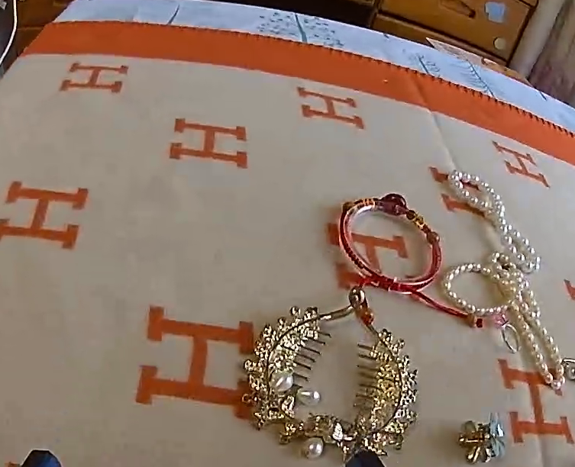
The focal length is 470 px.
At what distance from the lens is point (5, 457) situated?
13.6 cm

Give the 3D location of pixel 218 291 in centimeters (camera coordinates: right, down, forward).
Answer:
(-3.1, 2.6, 20.9)

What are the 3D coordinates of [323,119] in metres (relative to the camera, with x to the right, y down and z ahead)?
(0.027, -0.082, 0.332)

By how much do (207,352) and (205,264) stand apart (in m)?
0.047

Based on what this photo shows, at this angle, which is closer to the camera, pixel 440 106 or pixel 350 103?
pixel 350 103

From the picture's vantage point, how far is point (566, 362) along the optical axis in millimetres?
233

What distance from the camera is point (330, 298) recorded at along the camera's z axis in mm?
221

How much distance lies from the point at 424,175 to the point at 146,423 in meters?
0.241

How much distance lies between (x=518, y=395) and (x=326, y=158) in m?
0.179

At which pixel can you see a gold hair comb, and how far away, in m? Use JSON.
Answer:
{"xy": [331, 390], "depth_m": 0.188}

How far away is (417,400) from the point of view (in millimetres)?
195

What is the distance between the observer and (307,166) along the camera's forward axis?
288 mm

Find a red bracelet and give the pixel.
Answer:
[388, 245]

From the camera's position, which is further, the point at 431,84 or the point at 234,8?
the point at 234,8

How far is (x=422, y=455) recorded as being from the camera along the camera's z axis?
177 mm

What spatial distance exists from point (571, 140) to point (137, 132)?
1.501 ft

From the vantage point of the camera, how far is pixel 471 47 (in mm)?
981

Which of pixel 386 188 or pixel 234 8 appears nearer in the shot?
pixel 386 188

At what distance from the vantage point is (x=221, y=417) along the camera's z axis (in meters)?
0.169
